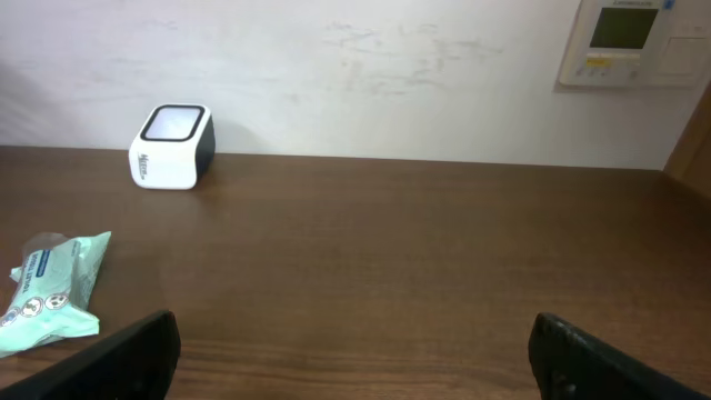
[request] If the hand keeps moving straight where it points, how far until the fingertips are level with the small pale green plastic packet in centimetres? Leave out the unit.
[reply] 13.3
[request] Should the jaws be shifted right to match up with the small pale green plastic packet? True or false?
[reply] false
